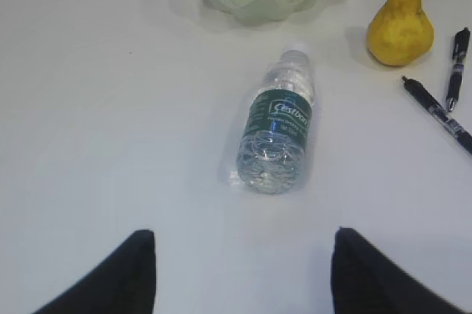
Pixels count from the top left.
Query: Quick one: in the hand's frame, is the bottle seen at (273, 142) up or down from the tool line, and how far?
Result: Move the gripper 4.8 cm down.
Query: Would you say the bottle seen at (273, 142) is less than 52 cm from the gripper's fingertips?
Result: yes
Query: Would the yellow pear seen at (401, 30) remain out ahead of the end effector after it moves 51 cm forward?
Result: no
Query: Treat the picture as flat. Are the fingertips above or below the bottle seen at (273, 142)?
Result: The fingertips appear below the bottle seen at (273, 142) in the picture.
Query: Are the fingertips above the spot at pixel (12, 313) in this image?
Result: Yes.
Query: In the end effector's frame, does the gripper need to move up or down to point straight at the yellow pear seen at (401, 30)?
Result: Move up.
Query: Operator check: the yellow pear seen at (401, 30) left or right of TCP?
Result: I'm going with right.
